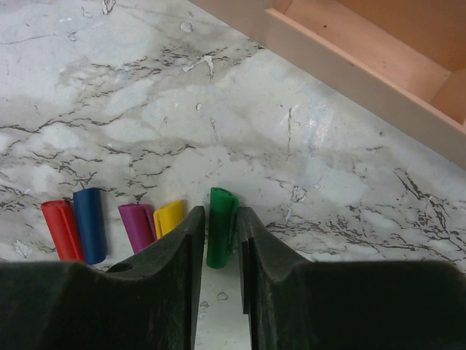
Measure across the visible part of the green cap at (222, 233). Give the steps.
Real size ≈ 4.2 cm
Endpoints: (220, 268), (225, 189)
Size in the image = sqrt((225 - 220)^2 + (268 - 189)^2) = 79 px
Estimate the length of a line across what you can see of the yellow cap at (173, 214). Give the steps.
Real size ≈ 1.8 cm
Endpoints: (154, 226), (185, 207)
Size in the image = sqrt((185 - 154)^2 + (226 - 207)^2) = 36 px
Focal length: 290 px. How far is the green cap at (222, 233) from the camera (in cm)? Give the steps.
Distance = focal length * real size / size in the image = 290 * 4.2 / 79 = 15.4 cm
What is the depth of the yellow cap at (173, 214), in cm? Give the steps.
Distance = focal length * real size / size in the image = 290 * 1.8 / 36 = 14.5 cm
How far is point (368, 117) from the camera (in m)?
0.143
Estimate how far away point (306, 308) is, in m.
0.034
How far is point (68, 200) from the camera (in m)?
0.160
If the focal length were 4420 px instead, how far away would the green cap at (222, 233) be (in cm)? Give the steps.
Distance = focal length * real size / size in the image = 4420 * 4.2 / 79 = 235.0 cm
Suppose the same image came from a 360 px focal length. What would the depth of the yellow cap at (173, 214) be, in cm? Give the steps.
Distance = focal length * real size / size in the image = 360 * 1.8 / 36 = 18.0 cm
